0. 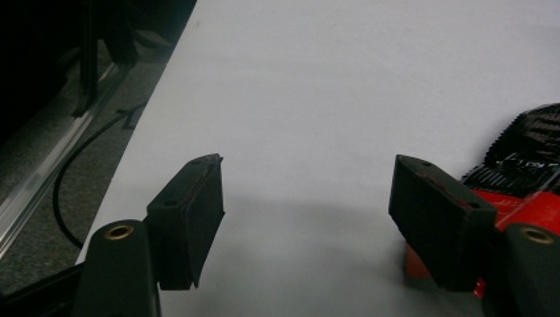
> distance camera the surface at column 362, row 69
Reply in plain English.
The camera is separated from the surface at column 362, row 69 by 0.193 m.
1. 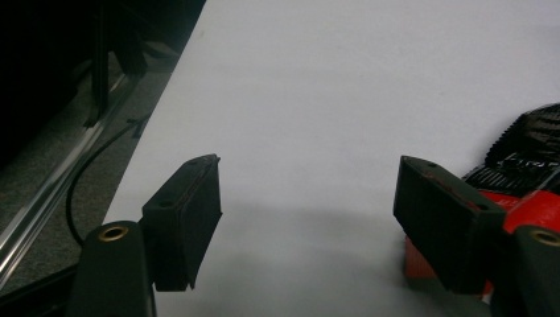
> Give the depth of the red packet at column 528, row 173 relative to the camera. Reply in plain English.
The red packet at column 528, row 173 has a depth from the camera of 0.118 m.
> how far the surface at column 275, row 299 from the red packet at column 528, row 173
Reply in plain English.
The 3D distance between the surface at column 275, row 299 and the red packet at column 528, row 173 comes to 0.115 m.
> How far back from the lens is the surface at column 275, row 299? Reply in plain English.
The surface at column 275, row 299 lies at roughly 0.104 m from the camera.
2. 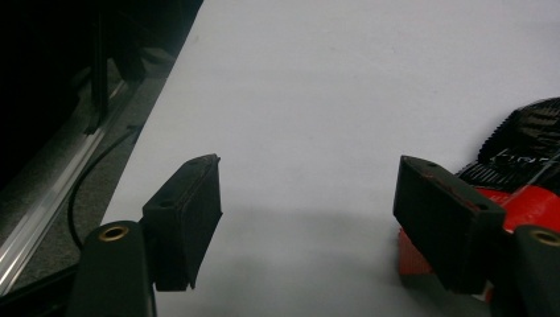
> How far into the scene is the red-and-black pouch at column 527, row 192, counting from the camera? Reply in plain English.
By my estimate, the red-and-black pouch at column 527, row 192 is 0.097 m from the camera.
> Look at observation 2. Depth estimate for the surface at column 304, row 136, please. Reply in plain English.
The estimated depth of the surface at column 304, row 136 from the camera is 0.158 m.
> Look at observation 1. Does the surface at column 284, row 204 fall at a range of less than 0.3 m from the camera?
Yes
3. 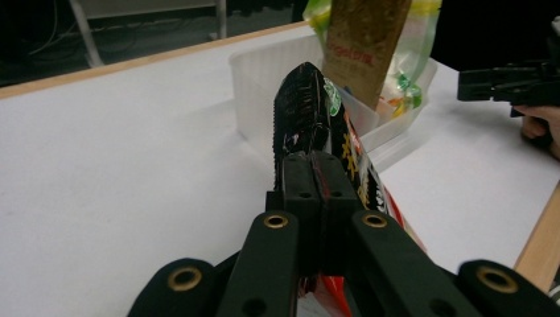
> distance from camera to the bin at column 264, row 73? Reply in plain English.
The bin at column 264, row 73 is at a depth of 0.341 m.
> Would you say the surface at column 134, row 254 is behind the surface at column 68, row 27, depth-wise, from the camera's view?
No
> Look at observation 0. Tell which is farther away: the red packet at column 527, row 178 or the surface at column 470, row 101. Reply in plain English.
Ranking the red packet at column 527, row 178 and the surface at column 470, row 101 by depth, the farther comes out as the surface at column 470, row 101.
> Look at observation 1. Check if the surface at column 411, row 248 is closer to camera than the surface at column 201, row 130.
Yes
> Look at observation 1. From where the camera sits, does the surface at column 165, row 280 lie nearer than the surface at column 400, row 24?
Yes
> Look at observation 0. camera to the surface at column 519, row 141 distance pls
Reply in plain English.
The surface at column 519, row 141 has a depth from the camera of 0.139 m.
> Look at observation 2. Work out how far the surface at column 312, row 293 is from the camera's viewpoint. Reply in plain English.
The camera sees the surface at column 312, row 293 at a depth of 0.106 m.
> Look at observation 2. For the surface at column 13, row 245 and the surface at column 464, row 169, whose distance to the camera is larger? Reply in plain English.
Of the surface at column 13, row 245 and the surface at column 464, row 169, the more distant from the viewpoint is the surface at column 13, row 245.
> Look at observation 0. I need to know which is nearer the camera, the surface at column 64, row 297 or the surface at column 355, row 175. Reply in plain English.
Of the two, the surface at column 64, row 297 and the surface at column 355, row 175, the one nearest the camera is the surface at column 64, row 297.
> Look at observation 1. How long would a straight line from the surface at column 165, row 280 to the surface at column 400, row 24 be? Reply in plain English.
Taking depth into account, the surface at column 165, row 280 and the surface at column 400, row 24 are 0.263 m apart.
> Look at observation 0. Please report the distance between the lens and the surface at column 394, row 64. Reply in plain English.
From where the picture was taken, the surface at column 394, row 64 is about 0.199 m away.
